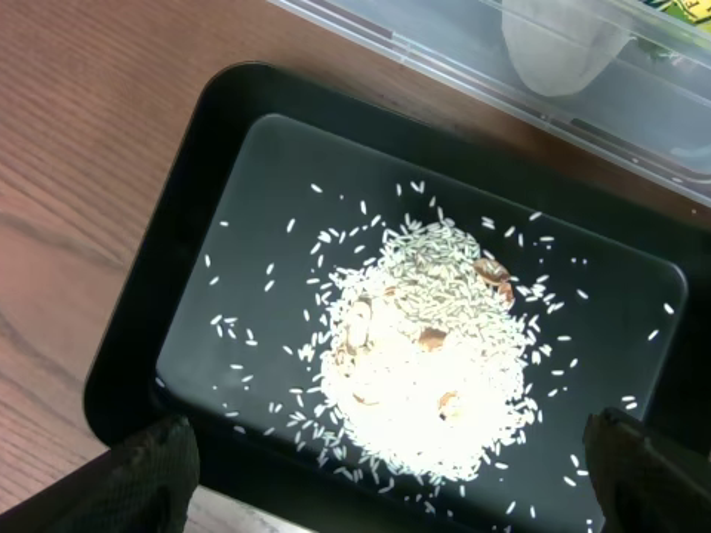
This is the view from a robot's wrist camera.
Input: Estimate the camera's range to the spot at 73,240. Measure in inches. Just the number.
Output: 10.5
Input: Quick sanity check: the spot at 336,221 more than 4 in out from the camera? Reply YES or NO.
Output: YES
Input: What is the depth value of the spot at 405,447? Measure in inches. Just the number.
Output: 9.6
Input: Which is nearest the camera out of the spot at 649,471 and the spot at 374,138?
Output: spot at 649,471
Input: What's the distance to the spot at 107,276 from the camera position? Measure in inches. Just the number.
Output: 10.4
